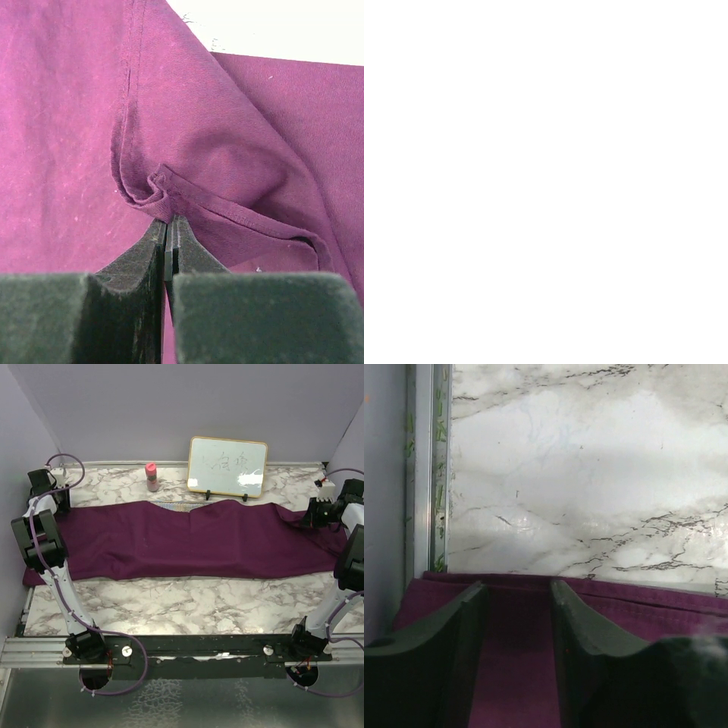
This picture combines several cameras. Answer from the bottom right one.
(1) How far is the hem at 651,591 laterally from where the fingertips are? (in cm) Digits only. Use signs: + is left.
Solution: -6.6
